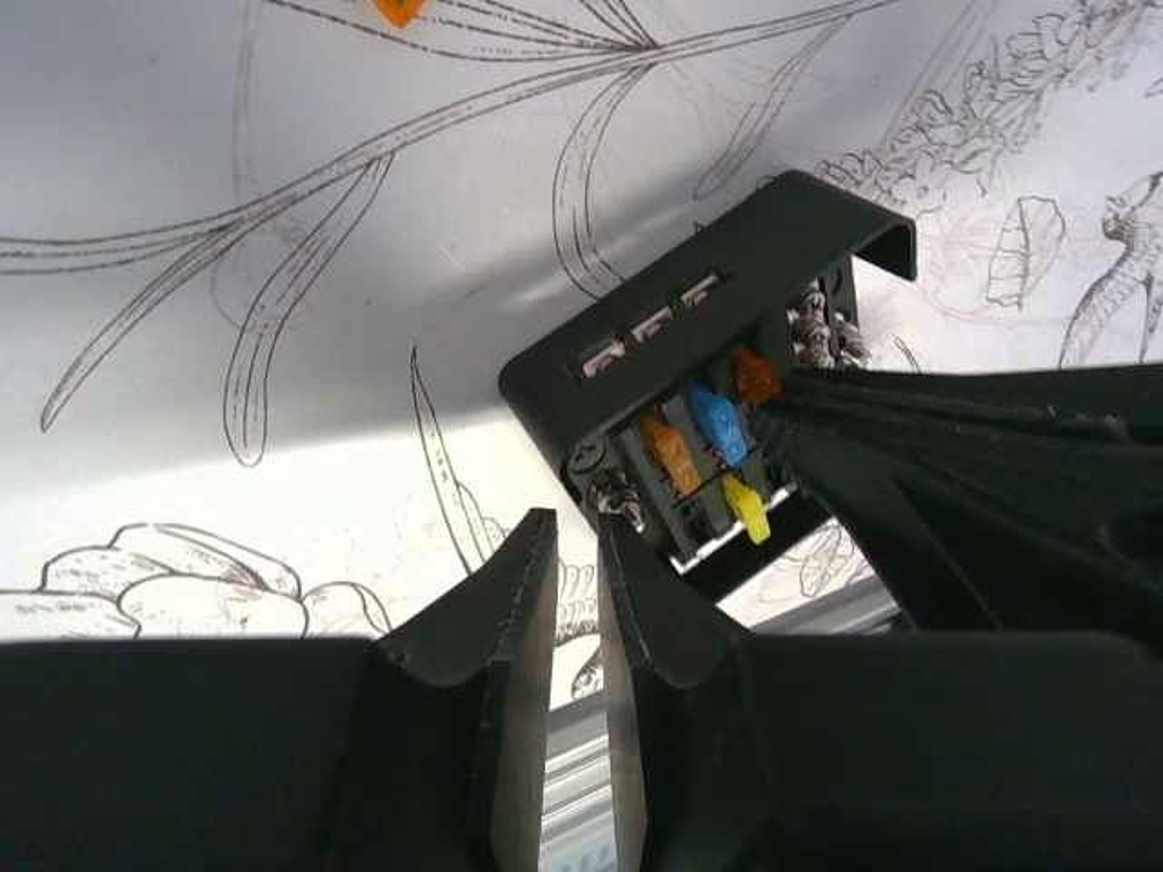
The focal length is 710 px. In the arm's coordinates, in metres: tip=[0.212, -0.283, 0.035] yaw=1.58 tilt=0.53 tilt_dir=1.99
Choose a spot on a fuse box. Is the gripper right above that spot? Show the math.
Fuse box: at (636, 398)
Spot straight below the gripper: (498, 448)
Offset right in the image ≈ 0.018 m
Offset up in the image ≈ 0.026 m
Image right, in the arm's axes = (cos(yaw), sin(yaw)) = (cos(1.58), sin(1.58)) = (-0.009, 1.000)
Image up, in the arm's axes = (-sin(yaw), cos(yaw)) = (-1.000, -0.009)
Move = offset right · image right + offset up · image up = 0.018 · (-0.009, 1.000) + 0.026 · (-1.000, -0.009) = (-0.026, 0.018) m
Target = tip + move = (0.212, -0.283) + (-0.026, 0.018) = (0.186, -0.265) m
Length of the move = √((-0.026)² + 0.018²) = 0.032 m
Lined up (within 0.02 m)? 0.032 ≥ 0.02, so no
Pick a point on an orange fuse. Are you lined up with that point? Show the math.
Orange fuse: at (664, 440)
Spot straight below the gripper: (498, 448)
Offset right in the image ≈ 0.026 m
Offset up in the image ≈ 0.013 m
Image right, in the arm's axes = (cos(yaw), sin(yaw)) = (cos(1.58), sin(1.58)) = (-0.009, 1.000)
Image up, in the arm's axes = (-sin(yaw), cos(yaw)) = (-1.000, -0.009)
Move = offset right · image right + offset up · image up = 0.026 · (-0.009, 1.000) + 0.013 · (-1.000, -0.009) = (-0.013, 0.026) m
Target = tip + move = (0.212, -0.283) + (-0.013, 0.026) = (0.199, -0.257) m
Length of the move = √((-0.013)² + 0.026²) = 0.029 m
Lined up (within 0.02 m)? 0.029 ≥ 0.02, so no
